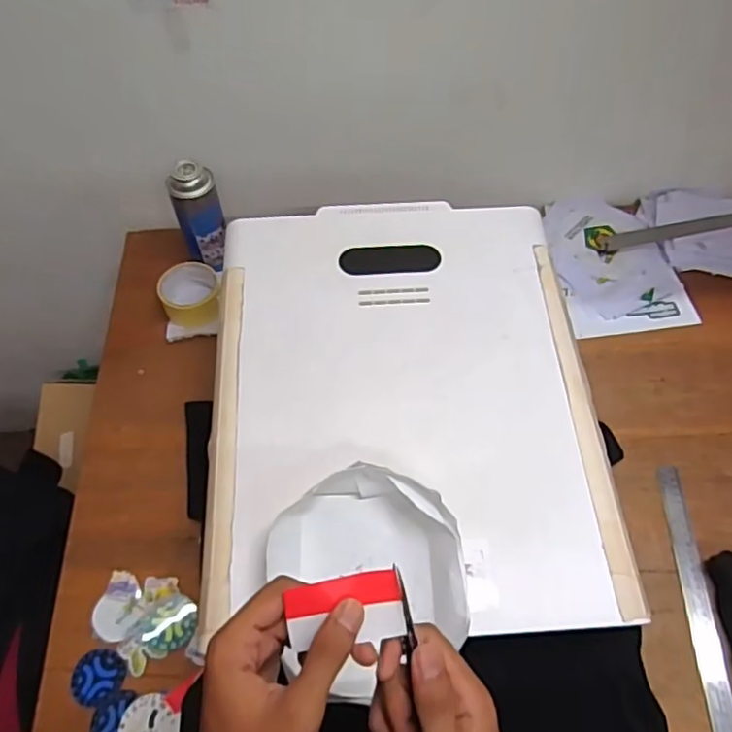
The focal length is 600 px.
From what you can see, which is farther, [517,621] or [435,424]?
[435,424]

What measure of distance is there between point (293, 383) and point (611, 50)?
0.829 m

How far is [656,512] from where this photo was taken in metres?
0.751

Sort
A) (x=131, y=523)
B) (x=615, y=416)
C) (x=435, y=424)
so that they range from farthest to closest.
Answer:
1. (x=615, y=416)
2. (x=131, y=523)
3. (x=435, y=424)

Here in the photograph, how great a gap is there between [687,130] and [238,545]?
40.12 inches

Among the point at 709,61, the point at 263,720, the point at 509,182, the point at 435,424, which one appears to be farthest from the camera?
the point at 509,182

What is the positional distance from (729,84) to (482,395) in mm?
774

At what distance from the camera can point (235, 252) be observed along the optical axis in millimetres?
744

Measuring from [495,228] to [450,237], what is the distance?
56mm

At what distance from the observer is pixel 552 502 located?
1.906 ft

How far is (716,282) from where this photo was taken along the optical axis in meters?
0.937

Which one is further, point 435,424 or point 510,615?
point 435,424

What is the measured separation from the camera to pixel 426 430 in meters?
0.620

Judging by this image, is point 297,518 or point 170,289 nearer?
point 297,518

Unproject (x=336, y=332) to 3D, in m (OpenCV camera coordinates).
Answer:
(-0.033, -0.038, 0.681)

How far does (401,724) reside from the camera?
0.353 metres

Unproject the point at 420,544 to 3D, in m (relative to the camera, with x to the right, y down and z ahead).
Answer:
(0.050, 0.163, 0.551)

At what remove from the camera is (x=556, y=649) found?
643mm

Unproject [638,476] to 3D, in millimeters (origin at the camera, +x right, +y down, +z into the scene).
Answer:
(348, 141, 772)

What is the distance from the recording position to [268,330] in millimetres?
681

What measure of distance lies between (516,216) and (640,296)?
0.944 ft

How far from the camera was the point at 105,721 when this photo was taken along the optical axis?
628mm

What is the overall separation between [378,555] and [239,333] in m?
0.289
